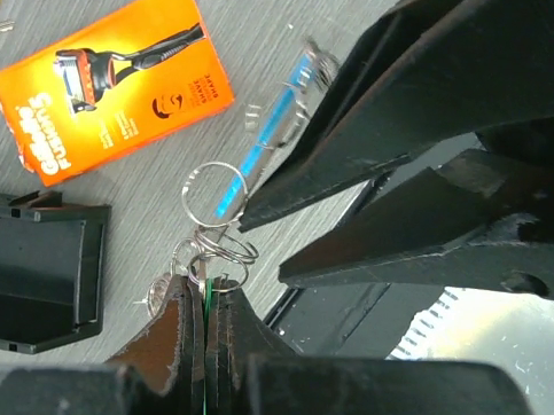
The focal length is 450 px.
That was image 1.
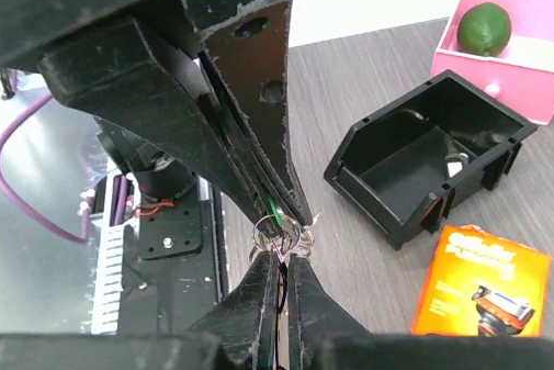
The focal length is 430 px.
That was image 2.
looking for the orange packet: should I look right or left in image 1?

left

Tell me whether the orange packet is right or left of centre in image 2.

right

